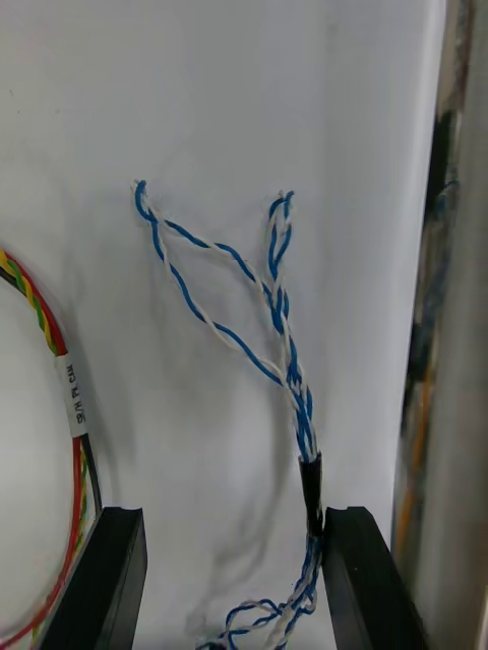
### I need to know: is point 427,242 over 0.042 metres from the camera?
Yes.

